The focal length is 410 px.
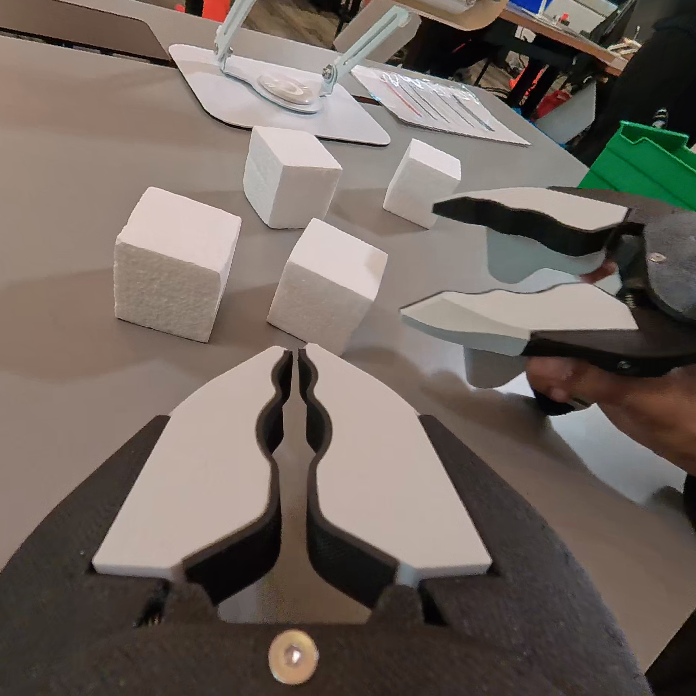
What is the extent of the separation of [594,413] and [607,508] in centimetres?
7.7

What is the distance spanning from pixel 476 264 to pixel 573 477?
0.205 meters

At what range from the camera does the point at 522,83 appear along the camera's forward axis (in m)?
3.044

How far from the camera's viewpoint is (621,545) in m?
0.243

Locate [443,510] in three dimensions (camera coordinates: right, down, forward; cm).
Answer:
(1.6, 3.0, 7.4)

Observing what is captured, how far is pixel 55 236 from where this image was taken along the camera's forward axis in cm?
21.8

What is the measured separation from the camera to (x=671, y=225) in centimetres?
21.4

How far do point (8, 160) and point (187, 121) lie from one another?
0.160 meters

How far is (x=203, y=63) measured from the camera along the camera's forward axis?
44.5 centimetres

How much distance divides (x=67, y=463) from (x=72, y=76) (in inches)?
13.80

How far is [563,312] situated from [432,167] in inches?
8.91

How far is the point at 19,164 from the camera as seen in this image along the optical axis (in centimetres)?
24.4

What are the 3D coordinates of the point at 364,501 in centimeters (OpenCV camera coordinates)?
(0.2, 2.8, 7.3)

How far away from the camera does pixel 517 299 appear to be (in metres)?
0.193

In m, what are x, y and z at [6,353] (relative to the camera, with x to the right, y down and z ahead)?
(-0.152, 0.003, 0.164)

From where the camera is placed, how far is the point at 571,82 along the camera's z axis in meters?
3.566

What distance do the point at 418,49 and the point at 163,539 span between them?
114.98 inches

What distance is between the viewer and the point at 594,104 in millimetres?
2906
